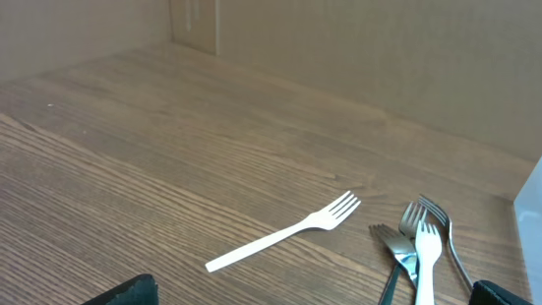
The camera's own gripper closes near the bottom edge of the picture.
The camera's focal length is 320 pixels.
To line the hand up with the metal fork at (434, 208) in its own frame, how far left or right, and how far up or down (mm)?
right: 145 mm, down: 133 mm

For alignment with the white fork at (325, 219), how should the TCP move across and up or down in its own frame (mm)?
right: 10 mm, down: 118 mm

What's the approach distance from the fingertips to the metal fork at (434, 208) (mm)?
264 mm

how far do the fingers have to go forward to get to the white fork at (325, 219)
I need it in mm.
216 mm

